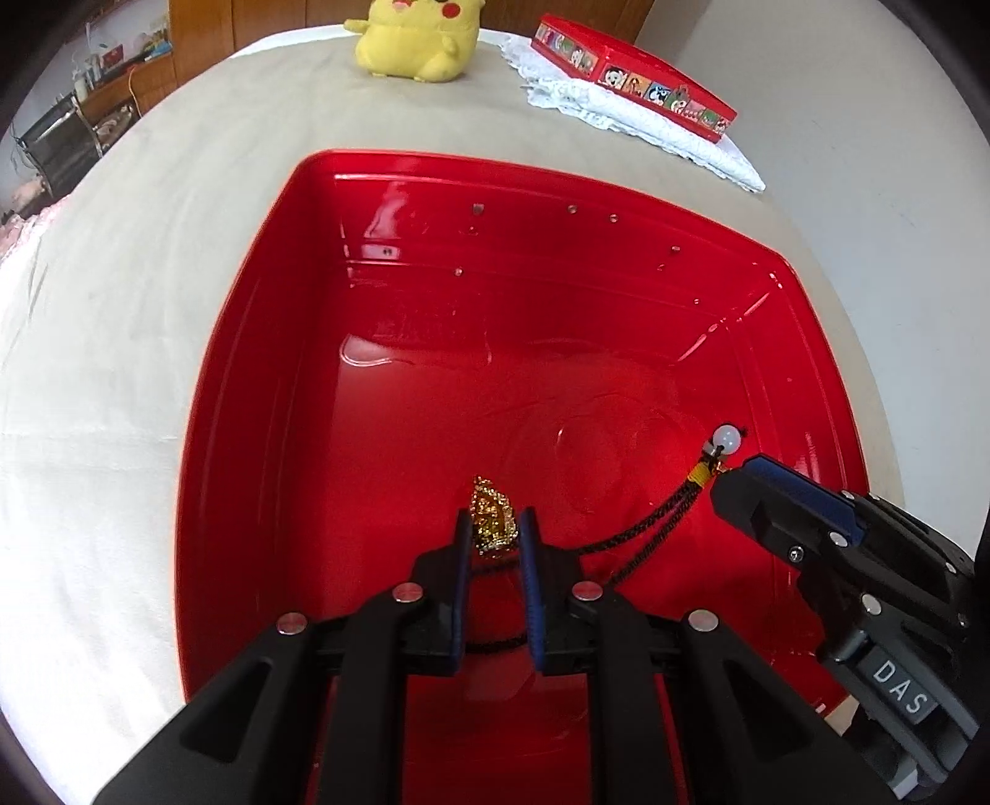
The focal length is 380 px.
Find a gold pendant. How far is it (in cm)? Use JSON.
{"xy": [493, 515], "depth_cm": 13.6}
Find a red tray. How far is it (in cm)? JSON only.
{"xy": [424, 322], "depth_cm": 16.6}
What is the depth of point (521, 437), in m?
0.16
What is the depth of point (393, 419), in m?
0.15
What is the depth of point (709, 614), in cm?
6.5
